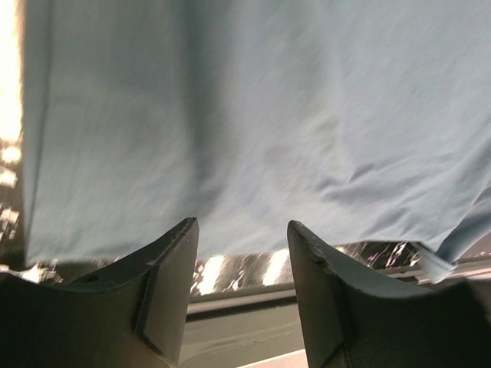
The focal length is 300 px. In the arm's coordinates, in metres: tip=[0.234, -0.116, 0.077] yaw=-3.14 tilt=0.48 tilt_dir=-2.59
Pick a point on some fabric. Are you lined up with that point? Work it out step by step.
Fabric: pixel (246, 116)
Going straight down, the gripper lands at: (203, 161)
Gap right in the picture ≈ 0.030 m
Gap up in the picture ≈ 0.027 m
Picture right, in the arm's axes = (cos(yaw), sin(yaw)) = (cos(-3.14), sin(-3.14)) = (-1.000, -0.002)
Picture up, in the arm's axes = (-sin(yaw), cos(yaw)) = (0.002, -1.000)
Move = gap right × picture right + gap up × picture up = 0.030 × (-1.000, -0.002) + 0.027 × (0.002, -1.000) = (-0.030, -0.027) m
New position = tip + move = (0.234, -0.116) + (-0.030, -0.027) = (0.204, -0.143) m
Distance to move = √((-0.030)² + (-0.027)²) = 0.040 m
Lined up (within 0.02 m)? 0.040 ≥ 0.02, so no
